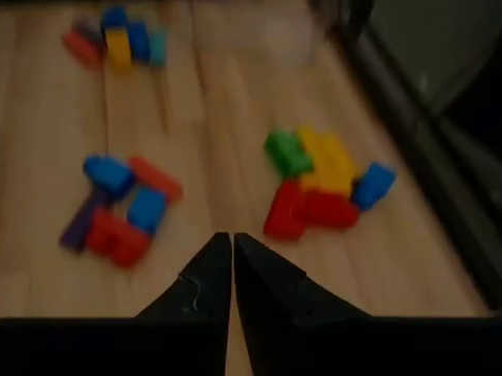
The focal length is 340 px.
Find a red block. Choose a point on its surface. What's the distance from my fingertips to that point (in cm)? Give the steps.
Where the fingertips would meet: at (234, 248), depth ~ 10.9 cm
Red block: at (284, 224), depth ~ 37.0 cm
Forward = object depth - fingertip depth = 37.0 - 10.9 = 26.1 cm
Right of the fingertips ~ 8.1 cm
Down from the fingertips ~ 1.8 cm
Straight-line distance = sqrt(forward**2 + right**2 + down**2) = sqrt(26.1**2 + 8.1**2 + 1.8**2) = 27.4 cm
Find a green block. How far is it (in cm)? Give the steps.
Pixel: (284, 149)
Edge pixels: (273, 130), (300, 174)
Span in pixels = sqrt((300 - 273)**2 + (174 - 130)**2) = 52 px
Physical span ~ 6.6 cm
Distance = focal length * physical span / span in pixels = 340 * 6.6 / 52 = 43.2 cm
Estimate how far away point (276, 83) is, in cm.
52.1
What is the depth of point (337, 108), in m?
0.502
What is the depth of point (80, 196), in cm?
40.2
